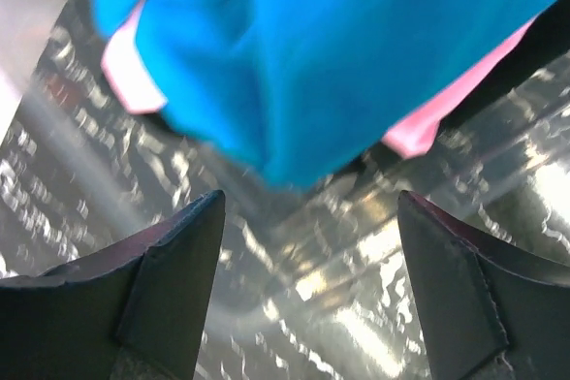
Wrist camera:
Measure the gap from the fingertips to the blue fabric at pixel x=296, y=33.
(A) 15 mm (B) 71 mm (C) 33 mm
B
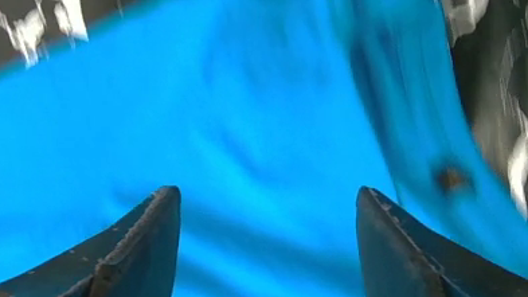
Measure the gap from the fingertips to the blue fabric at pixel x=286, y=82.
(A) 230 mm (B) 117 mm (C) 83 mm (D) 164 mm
B
